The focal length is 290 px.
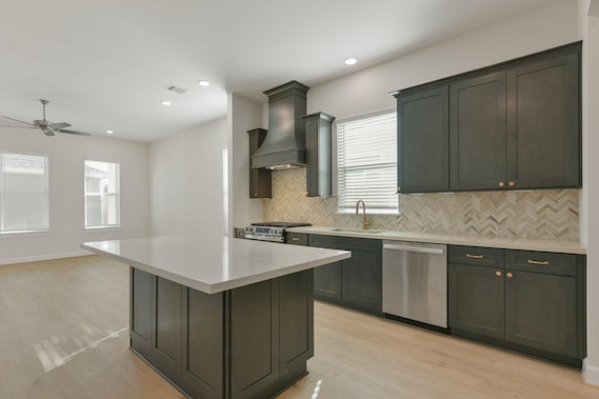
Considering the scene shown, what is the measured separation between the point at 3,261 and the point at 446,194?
8394 mm

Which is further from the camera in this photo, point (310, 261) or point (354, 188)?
point (354, 188)

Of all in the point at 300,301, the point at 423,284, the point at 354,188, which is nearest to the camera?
the point at 300,301

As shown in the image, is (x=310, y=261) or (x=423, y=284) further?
(x=423, y=284)

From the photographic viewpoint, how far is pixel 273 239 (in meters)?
4.12

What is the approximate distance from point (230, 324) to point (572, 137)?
9.80 ft

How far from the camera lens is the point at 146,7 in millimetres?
2728

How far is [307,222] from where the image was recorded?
15.3ft

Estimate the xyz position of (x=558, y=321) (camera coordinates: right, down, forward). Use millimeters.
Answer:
(1998, 946, 2288)

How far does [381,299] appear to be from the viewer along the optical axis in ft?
10.5

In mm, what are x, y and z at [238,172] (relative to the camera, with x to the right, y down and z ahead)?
(-1022, -451, 4876)

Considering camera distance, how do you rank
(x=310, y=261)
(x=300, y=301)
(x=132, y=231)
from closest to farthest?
(x=310, y=261)
(x=300, y=301)
(x=132, y=231)

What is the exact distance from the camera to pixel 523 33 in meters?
2.94

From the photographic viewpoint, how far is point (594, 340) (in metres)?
2.06

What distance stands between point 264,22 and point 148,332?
3.04 metres

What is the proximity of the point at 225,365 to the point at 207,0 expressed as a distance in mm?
2952

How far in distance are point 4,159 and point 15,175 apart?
1.18ft

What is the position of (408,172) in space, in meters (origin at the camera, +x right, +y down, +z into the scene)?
(1.23, -0.30, 3.33)

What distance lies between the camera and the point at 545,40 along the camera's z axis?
9.28 feet

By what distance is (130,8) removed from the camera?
2736 millimetres

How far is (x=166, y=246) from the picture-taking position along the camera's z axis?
235cm

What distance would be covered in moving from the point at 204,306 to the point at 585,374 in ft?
8.85

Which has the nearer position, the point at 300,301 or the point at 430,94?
the point at 300,301
